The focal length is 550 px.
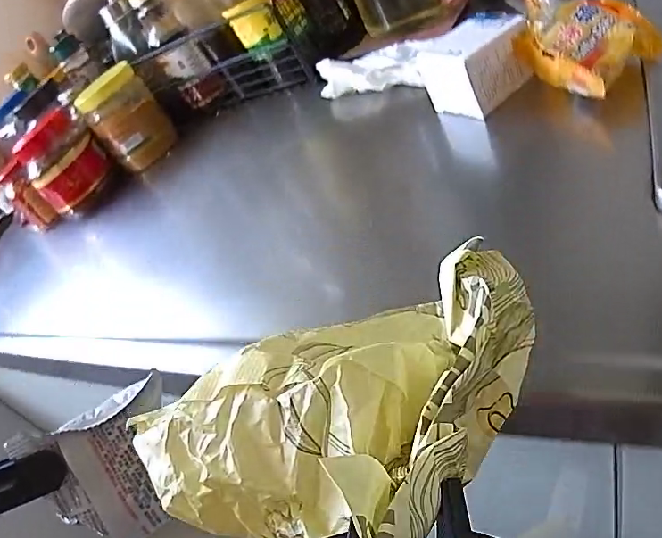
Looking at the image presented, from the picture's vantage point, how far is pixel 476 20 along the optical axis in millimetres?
357

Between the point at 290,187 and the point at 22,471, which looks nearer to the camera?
the point at 22,471

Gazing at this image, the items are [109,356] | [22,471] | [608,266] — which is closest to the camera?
[22,471]

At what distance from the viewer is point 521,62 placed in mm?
341

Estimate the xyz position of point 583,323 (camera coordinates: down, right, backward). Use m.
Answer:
(0.020, 0.103, -0.208)

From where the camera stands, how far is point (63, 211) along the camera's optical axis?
55.9cm

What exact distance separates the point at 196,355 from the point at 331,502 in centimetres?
19.7

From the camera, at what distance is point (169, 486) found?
0.154m

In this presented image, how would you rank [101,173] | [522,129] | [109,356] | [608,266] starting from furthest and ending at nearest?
1. [101,173]
2. [109,356]
3. [522,129]
4. [608,266]

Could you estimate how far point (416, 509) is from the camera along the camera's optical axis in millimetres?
104

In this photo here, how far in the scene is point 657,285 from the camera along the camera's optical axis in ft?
0.667

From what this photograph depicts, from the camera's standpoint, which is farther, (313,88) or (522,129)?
(313,88)

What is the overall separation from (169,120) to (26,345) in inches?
11.04

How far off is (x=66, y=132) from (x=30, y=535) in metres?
0.963

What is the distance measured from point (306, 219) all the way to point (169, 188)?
0.202 metres

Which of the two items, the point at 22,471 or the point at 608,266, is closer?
the point at 22,471

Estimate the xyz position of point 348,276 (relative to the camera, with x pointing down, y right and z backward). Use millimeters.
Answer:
(4, 9, -293)

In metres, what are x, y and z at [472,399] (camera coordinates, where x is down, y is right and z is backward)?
(0.031, 0.034, -0.125)

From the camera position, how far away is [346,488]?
11.3 centimetres

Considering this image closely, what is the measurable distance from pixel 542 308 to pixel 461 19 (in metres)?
0.375

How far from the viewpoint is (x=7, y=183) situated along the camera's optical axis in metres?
0.576

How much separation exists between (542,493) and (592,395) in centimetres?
20.0

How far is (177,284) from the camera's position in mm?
371
